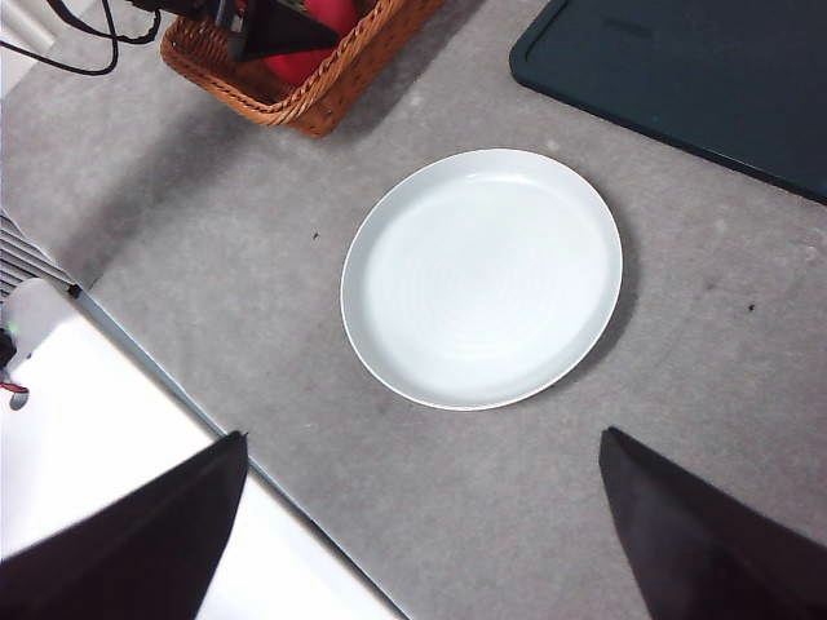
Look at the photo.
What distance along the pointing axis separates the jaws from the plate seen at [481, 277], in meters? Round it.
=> around 0.27 m
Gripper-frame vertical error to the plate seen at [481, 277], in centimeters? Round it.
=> down by 5 cm
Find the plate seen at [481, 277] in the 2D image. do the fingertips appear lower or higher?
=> lower
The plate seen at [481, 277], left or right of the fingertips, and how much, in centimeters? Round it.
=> right by 4 cm
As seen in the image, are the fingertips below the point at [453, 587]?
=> no
